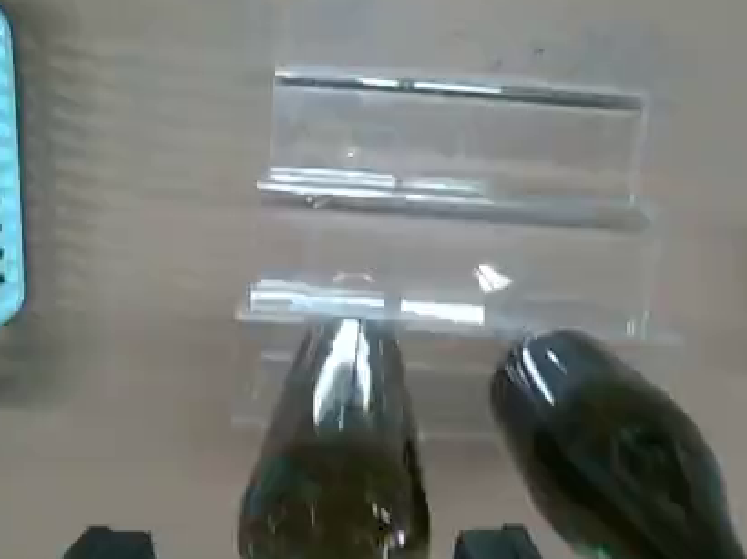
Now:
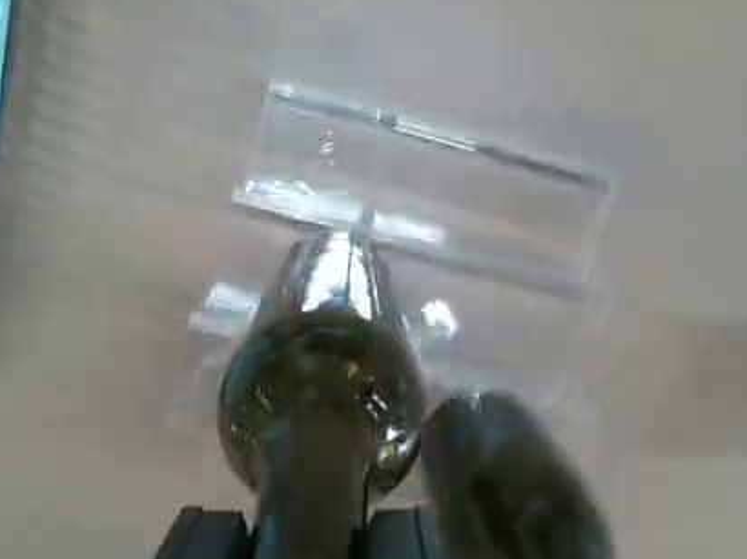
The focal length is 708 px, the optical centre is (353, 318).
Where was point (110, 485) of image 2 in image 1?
[194, 498]
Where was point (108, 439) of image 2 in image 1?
[184, 454]
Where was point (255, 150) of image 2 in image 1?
[272, 139]
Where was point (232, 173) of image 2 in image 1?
[254, 167]
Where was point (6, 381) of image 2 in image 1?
[76, 414]
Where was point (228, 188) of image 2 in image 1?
[253, 181]
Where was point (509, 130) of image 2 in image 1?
[526, 66]
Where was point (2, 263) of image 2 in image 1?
[51, 299]
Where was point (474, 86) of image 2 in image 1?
[482, 28]
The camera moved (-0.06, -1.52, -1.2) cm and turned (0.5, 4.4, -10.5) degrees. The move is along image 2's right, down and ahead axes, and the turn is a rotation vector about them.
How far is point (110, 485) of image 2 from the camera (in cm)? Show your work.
Match in image 1: (194, 498)
Lens distortion: small
Corrected for the turn = (194, 498) rotated by (-0.5, -4.4, 10.5) degrees = (104, 471)
Shift in y = 471 − 485 = -14 px
Pixels from centre = 471 − 318 = 153 px
Depth = (focal length × move down − pixels from centre × move ahead) / shift = (708 × (-1.52) − 153 × (-1.2)) / (-14) = (-1076.16 − (-183.6)) / (-14) = -892.56 / (-14) = 63.8 cm
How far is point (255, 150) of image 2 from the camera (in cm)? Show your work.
Match in image 1: (272, 139)
Lens distortion: small
Corrected for the turn = (272, 139) rotated by (-0.5, -4.4, 10.5) degrees = (251, 127)
Shift in y = 127 − 150 = -23 px
Pixels from centre = 127 − 318 = -191 px
Depth = (focal length × move down − pixels from centre × move ahead) / shift = (708 × (-1.52) − (-191) × (-1.2)) / (-23) = (-1076.16 − 229.2) / (-23) = -1305.36 / (-23) = 56.8 cm
